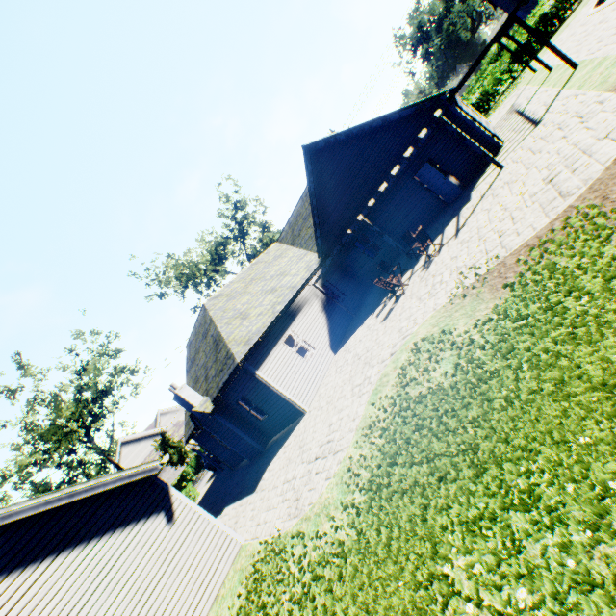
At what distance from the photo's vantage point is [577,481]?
2693 mm

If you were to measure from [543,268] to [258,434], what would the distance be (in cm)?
1394

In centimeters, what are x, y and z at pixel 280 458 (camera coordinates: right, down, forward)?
(-103, 565, 1155)

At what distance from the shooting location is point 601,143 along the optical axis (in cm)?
627

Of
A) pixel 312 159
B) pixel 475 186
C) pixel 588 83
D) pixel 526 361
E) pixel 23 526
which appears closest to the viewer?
pixel 526 361

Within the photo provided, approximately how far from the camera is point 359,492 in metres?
5.52

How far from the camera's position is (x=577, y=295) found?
416 centimetres

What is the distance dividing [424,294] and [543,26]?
28.3 meters

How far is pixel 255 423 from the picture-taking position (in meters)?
15.0

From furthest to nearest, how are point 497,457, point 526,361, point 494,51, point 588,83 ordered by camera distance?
1. point 494,51
2. point 588,83
3. point 526,361
4. point 497,457

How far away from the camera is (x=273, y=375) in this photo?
12961 millimetres

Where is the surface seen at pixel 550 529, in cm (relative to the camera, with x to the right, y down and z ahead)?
(207, 190, 263)

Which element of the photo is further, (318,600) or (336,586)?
(318,600)

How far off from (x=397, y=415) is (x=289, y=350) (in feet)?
27.8

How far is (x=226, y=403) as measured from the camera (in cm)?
1511

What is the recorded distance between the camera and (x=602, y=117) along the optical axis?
6.99m

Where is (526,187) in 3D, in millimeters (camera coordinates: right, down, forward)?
(5782, -3190, 8133)

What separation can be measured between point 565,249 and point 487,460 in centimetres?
371

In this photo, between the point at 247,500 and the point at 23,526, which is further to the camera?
the point at 247,500

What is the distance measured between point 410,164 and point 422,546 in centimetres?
1567

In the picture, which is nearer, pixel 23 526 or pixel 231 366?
pixel 23 526

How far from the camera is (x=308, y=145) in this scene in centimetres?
1611

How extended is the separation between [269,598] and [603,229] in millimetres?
8486
